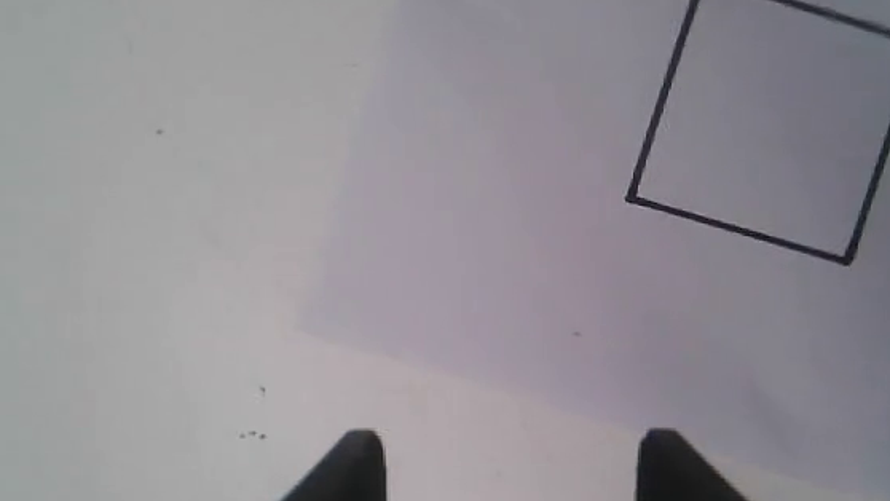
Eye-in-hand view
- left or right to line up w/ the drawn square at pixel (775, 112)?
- right
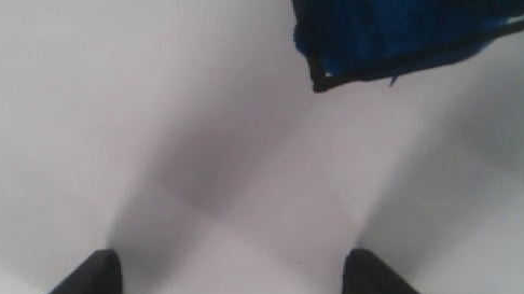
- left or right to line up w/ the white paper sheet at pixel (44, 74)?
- left
